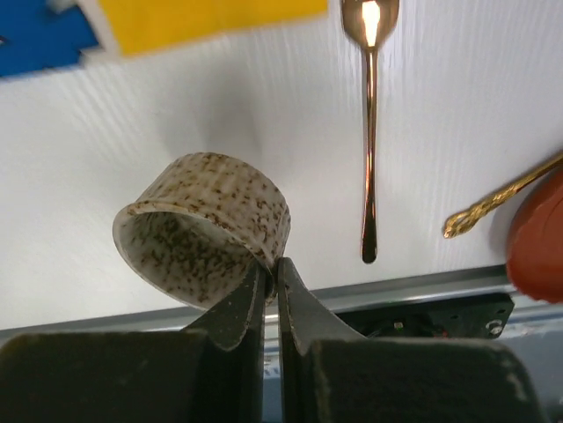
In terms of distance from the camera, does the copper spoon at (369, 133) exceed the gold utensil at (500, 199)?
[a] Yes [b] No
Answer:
b
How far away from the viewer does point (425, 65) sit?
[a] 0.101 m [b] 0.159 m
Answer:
b
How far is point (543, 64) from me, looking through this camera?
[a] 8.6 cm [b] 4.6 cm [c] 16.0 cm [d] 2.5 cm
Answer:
c
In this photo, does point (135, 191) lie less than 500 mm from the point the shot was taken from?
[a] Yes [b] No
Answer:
a
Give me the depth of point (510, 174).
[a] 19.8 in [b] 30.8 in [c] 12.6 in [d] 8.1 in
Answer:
d
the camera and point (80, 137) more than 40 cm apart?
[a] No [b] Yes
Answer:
a
